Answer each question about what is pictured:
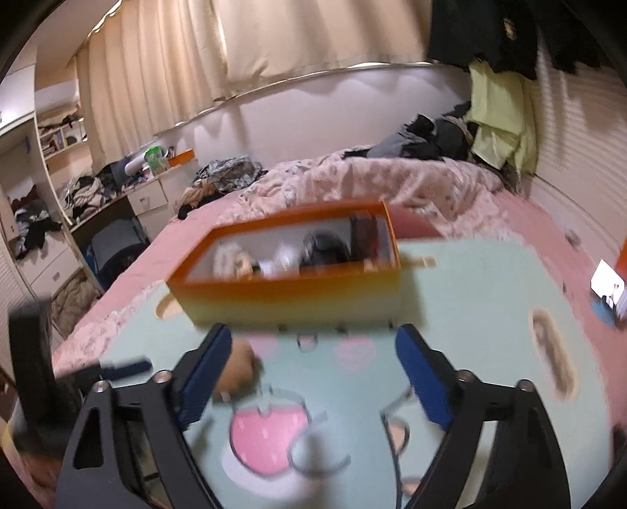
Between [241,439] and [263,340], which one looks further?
[263,340]

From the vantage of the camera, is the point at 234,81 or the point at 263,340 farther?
the point at 234,81

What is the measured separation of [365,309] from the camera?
0.614 feet

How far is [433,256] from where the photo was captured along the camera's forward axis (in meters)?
0.24

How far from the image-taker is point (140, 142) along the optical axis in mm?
1087

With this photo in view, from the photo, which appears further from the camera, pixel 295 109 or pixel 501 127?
pixel 295 109

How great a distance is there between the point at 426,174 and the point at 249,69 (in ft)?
3.51

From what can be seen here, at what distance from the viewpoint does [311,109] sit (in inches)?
43.26

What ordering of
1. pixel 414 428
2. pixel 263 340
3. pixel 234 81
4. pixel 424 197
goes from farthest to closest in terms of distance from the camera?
pixel 234 81
pixel 424 197
pixel 263 340
pixel 414 428

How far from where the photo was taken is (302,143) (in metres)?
1.20

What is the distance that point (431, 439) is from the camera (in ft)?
0.34

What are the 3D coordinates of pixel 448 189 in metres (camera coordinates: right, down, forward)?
(0.340, -0.209, 0.540)

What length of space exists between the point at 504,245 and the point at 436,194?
1.191 ft

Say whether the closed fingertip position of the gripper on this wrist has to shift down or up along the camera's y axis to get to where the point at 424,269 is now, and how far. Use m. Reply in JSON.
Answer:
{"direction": "up", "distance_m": 0.038}

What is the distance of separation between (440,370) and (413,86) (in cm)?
145.8

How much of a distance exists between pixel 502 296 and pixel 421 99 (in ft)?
4.38

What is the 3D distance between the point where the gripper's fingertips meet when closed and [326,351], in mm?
57

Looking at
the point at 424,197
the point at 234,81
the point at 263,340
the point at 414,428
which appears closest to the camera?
the point at 414,428

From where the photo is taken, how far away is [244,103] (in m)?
1.03

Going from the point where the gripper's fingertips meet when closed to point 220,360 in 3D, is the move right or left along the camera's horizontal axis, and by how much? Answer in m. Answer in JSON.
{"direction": "left", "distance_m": 0.034}

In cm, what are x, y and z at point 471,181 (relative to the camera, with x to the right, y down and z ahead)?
(41.1, -23.7, 52.3)

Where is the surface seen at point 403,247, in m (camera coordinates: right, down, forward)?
(0.101, -0.027, 0.270)

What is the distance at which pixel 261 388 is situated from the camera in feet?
0.54

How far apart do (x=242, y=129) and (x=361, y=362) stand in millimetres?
1327

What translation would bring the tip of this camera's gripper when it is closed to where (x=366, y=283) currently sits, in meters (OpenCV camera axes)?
(0.034, -0.027, 0.042)

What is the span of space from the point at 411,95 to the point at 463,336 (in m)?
1.38

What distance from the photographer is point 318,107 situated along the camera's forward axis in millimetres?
1096
